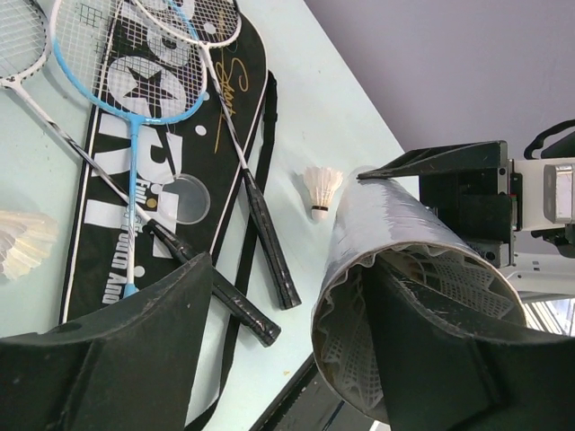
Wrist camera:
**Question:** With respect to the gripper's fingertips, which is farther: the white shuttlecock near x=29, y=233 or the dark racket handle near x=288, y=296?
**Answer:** the dark racket handle

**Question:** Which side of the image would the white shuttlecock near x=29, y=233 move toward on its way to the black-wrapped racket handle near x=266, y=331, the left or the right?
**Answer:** right

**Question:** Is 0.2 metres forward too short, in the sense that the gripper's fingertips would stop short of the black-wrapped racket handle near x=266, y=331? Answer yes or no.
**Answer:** no

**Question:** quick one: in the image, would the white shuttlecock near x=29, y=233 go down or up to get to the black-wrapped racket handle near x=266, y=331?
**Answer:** down

